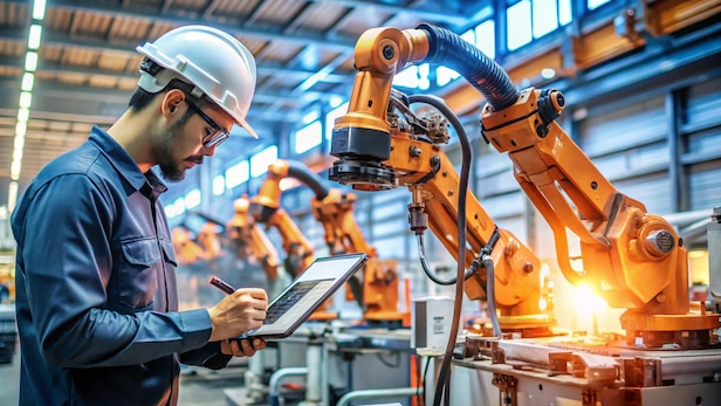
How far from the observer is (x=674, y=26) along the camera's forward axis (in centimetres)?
564

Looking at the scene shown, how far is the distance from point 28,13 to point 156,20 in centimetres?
141

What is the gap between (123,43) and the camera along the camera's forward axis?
9.58 meters

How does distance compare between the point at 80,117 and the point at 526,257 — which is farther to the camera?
the point at 80,117

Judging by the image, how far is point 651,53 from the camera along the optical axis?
19.7 ft

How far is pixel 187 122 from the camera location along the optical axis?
1973mm

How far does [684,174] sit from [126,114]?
5.23 meters

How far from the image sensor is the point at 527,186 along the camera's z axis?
305cm

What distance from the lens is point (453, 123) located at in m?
2.32

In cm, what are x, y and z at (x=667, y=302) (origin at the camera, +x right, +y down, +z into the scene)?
(123, 40, 277)

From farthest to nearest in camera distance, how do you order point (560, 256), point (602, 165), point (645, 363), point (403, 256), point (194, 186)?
point (194, 186), point (403, 256), point (602, 165), point (560, 256), point (645, 363)

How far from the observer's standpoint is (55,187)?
66.7 inches

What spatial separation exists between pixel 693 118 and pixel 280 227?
4077 millimetres

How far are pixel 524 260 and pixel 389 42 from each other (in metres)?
1.60

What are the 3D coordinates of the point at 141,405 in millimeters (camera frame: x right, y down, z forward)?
(-580, 535, 1820)

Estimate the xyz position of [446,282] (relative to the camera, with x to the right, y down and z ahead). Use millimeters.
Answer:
(356, 329, 2851)

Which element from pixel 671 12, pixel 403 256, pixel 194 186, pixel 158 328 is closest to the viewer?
pixel 158 328

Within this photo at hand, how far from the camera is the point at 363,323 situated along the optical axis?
644 cm

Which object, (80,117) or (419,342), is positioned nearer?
(419,342)

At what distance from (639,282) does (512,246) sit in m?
0.81

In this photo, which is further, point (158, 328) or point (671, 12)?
point (671, 12)

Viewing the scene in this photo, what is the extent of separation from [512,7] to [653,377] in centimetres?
614

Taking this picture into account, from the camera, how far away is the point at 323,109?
38.7ft
